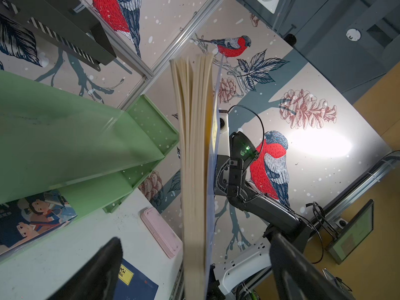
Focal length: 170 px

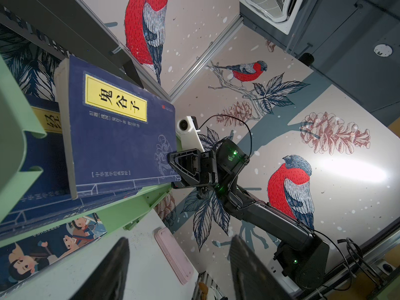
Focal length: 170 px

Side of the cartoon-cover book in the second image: left.
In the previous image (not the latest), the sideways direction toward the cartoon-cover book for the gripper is left.
